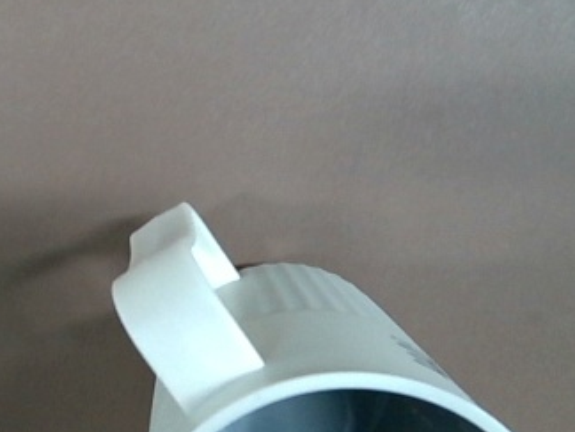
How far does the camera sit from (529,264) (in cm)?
23.2

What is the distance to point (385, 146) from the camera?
0.220m

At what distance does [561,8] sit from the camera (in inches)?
8.68

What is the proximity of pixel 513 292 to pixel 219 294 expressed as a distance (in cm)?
10.8

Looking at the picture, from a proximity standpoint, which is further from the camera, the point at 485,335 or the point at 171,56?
the point at 485,335

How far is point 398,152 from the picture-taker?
8.68 inches

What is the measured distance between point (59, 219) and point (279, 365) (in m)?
0.112

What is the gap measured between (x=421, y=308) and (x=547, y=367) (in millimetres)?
48

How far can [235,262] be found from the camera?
217mm

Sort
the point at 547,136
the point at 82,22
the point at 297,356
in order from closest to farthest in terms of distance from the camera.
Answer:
the point at 297,356 < the point at 82,22 < the point at 547,136

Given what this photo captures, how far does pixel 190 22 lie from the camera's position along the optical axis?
8.11 inches

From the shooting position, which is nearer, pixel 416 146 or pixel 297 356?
pixel 297 356

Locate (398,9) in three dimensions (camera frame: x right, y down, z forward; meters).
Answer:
(0.032, -0.062, 0.214)

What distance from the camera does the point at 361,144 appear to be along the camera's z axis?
21.9 centimetres

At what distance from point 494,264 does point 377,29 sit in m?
0.083

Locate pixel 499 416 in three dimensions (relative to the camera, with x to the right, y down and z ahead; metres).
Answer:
(0.070, 0.068, 0.239)

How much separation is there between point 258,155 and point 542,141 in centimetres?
8.9

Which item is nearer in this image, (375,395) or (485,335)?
(375,395)

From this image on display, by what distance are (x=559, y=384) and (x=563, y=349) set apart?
0.041 feet

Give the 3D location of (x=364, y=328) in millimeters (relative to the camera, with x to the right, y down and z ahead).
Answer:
(17, 26, 160)

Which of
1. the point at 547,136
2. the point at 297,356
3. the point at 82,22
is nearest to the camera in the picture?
the point at 297,356

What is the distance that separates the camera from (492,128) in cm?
22.3

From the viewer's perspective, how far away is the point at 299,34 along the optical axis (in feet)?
0.692
